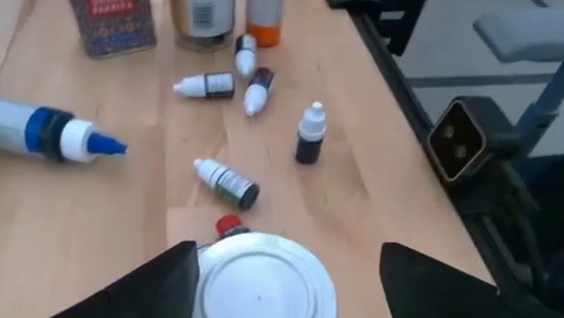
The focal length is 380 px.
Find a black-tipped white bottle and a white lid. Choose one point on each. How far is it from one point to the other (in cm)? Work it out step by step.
Black-tipped white bottle: at (313, 127), depth ≈ 25.5 cm
White lid: at (78, 128), depth ≈ 25.0 cm
Offset in the image plane ≈ 15.4 cm
Depth offset = 25.5 - 25.0 = 0.5 cm
Distance = √(offset in the image plane² + depth offset²) = √(15.4² + 0.5²) = 15.4 cm
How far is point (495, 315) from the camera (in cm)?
6.4
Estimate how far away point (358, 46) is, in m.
0.380
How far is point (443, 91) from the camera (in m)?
1.678
